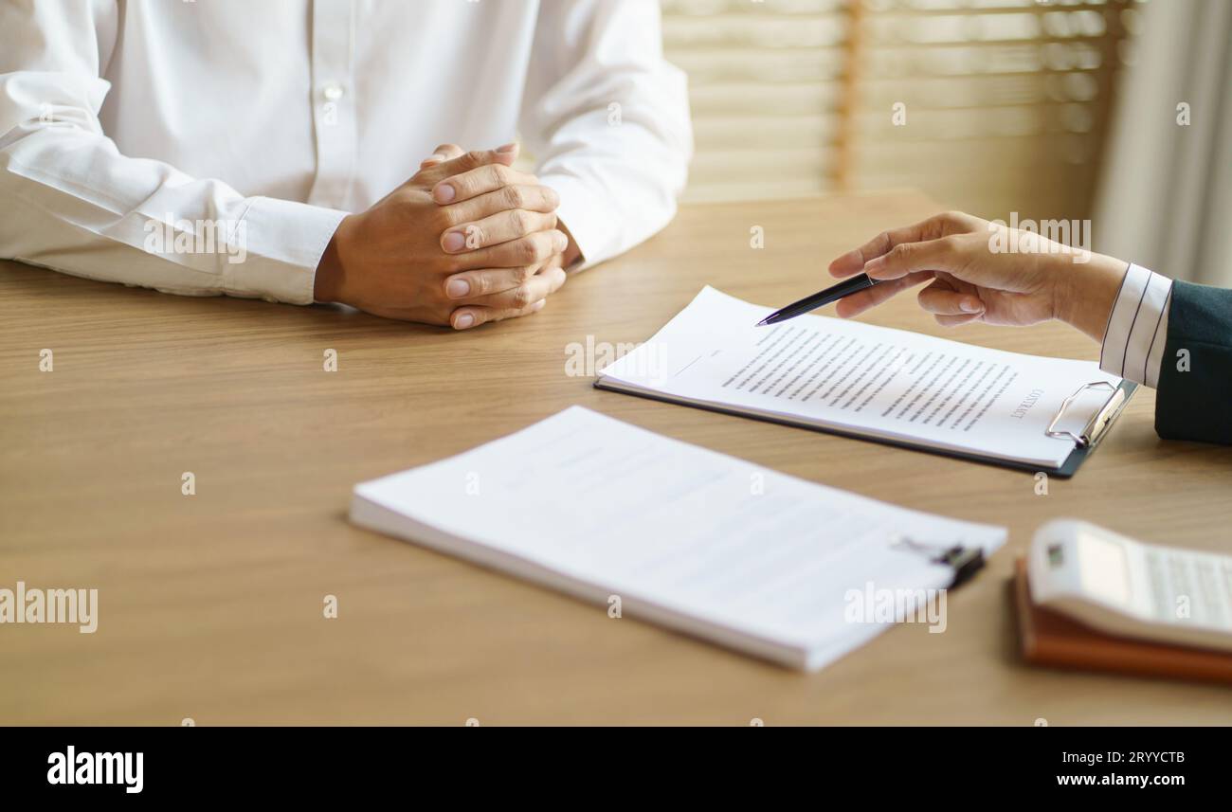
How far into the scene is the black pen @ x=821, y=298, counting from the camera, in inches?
40.4 in

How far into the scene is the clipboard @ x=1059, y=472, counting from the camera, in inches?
35.2 in

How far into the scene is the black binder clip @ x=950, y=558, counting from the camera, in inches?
31.4 in

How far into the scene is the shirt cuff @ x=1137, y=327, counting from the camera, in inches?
37.7 in

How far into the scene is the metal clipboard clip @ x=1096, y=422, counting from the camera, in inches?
37.3 in

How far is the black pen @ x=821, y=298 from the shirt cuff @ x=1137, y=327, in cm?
18.1 cm

